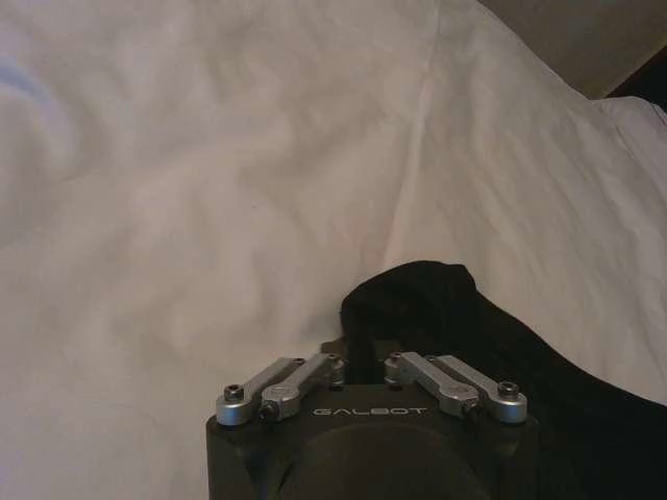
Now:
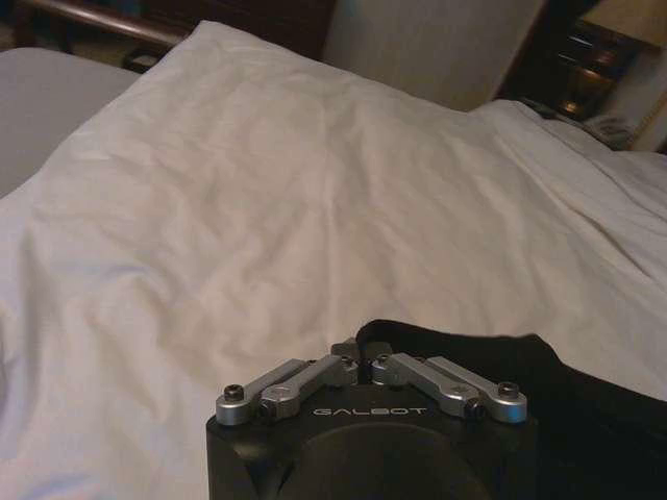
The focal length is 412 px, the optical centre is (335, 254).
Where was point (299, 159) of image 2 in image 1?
[391, 50]
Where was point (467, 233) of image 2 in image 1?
[590, 243]
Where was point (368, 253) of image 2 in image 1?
[458, 220]
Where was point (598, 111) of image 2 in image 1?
out of view
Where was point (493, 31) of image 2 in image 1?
[635, 23]
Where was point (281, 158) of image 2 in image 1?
[366, 38]
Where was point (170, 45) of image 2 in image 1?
out of view
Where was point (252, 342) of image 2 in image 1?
[205, 315]
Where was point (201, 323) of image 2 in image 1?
[111, 240]
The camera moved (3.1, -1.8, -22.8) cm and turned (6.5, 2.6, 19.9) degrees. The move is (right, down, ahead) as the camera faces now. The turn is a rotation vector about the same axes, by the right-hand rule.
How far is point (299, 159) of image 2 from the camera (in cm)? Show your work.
Match in image 1: (391, 50)
Lens distortion: small
Corrected for the turn = (391, 50) rotated by (-6.5, -2.6, -19.9) degrees = (309, 101)
Disparity in y = 101 - 159 = -58 px
Pixels from centre = 101 - 254 = -153 px
Depth = (focal length * move down - pixels from centre * move ahead) / disparity = (412 * (-1.8) - (-153) * (-22.8)) / (-58) = (-741.6 - 3488.4) / (-58) = -4230 / (-58) = 72.9 cm
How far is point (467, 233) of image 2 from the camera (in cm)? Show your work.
Match in image 1: (590, 243)
Lens distortion: small
Corrected for the turn = (590, 243) rotated by (-6.5, -2.6, -19.9) degrees = (553, 208)
Disparity in x = 553 - 467 = 86 px
Pixels from centre = 553 - 335 = 218 px
Depth = (focal length * move right - pixels from centre * move ahead) / disparity = (412 * 3.1 - 218 * (-22.8)) / 86 = (1277.2 - (-4970.4)) / 86 = 6247.6 / 86 = 72.6 cm
